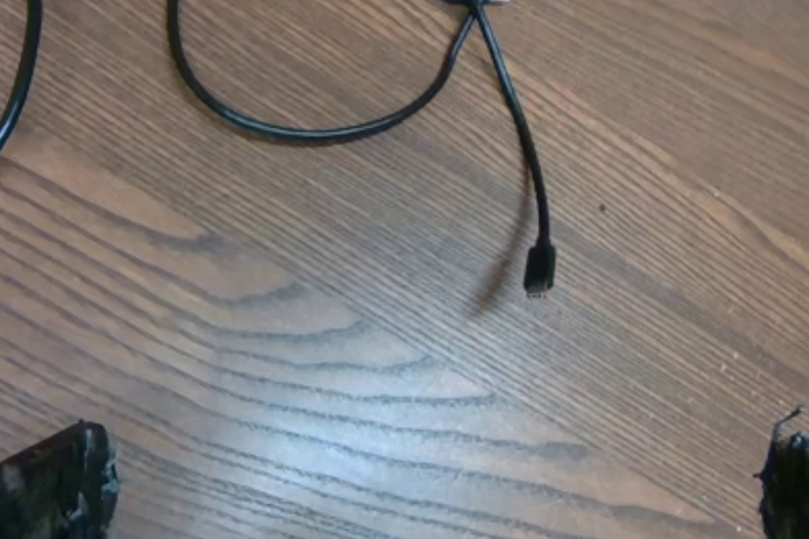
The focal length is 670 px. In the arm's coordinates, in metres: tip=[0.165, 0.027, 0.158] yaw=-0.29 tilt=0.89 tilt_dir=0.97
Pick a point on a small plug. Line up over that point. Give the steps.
Small plug: pixel (541, 259)
Going straight down, the gripper lands at: (280, 480)
Error right in the image ≈ 0.094 m
Error up in the image ≈ 0.087 m
Image right, in the arm's axes = (cos(yaw), sin(yaw)) = (cos(-0.29), sin(-0.29)) = (0.958, -0.286)
Image up, in the arm's axes = (-sin(yaw), cos(yaw)) = (0.286, 0.958)
Move = error right × image right + error up × image up = 0.094 × (0.958, -0.286) + 0.087 × (0.286, 0.958) = (0.115, 0.056) m
New position = tip + move = (0.165, 0.027) + (0.115, 0.056) = (0.280, 0.083) m
Distance to move = √(0.115² + 0.056²) = 0.128 m
Lined up before the move (within 0.02 m)? 0.128 ≥ 0.02, so no
